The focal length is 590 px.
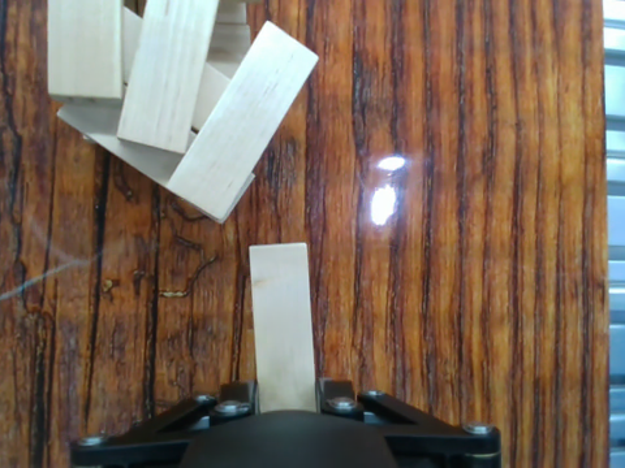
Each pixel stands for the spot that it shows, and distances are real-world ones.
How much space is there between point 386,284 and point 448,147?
0.087 metres

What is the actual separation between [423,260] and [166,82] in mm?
185

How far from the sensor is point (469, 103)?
343 millimetres

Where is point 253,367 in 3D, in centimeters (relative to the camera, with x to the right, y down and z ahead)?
(-3.2, 7.2, 31.9)

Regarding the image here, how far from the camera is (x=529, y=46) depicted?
350 mm

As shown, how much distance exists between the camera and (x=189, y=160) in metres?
0.221

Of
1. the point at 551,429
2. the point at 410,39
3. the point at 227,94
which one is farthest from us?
the point at 551,429

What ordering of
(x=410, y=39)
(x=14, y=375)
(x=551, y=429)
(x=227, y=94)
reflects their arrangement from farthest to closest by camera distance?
1. (x=551, y=429)
2. (x=410, y=39)
3. (x=14, y=375)
4. (x=227, y=94)

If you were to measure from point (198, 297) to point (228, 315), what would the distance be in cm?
1.9

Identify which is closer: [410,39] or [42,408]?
[42,408]

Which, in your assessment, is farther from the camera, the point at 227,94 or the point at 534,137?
the point at 534,137

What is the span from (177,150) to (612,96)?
0.922 feet

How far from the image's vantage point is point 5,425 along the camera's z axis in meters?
0.290

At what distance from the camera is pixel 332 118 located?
1.063ft

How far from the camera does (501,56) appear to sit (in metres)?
0.346

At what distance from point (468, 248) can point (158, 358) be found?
18.5 centimetres

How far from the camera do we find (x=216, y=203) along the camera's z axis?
22.5 centimetres

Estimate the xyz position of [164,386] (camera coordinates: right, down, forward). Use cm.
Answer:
(-7.8, 8.0, 30.8)

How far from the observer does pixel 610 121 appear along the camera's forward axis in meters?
0.367

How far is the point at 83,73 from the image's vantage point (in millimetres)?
210

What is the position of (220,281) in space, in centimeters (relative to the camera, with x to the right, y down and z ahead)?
(-4.9, 2.5, 31.3)

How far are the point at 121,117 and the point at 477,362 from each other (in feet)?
0.804

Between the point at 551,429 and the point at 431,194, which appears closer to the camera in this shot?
the point at 431,194
